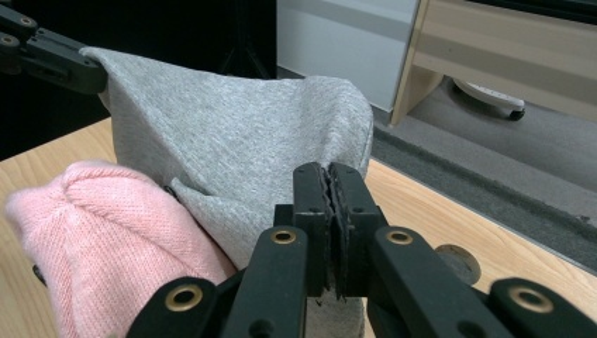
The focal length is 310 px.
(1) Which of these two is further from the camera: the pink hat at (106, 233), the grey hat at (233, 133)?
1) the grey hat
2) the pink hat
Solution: 1) the grey hat
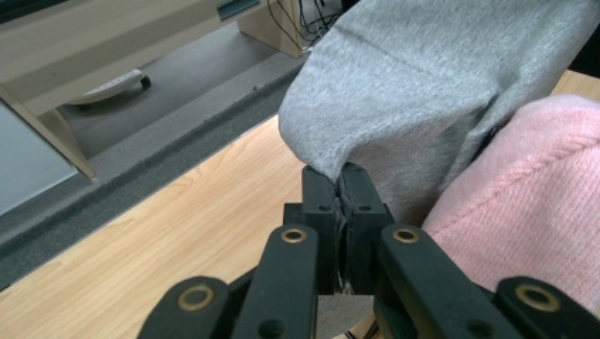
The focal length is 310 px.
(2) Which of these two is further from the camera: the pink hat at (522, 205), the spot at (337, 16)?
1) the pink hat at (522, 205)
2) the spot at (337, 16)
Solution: 2) the spot at (337, 16)
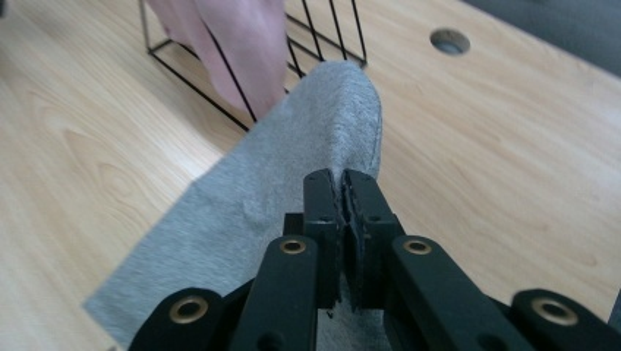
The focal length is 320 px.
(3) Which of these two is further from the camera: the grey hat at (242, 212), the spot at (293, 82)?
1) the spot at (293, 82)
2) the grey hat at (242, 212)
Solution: 1) the spot at (293, 82)
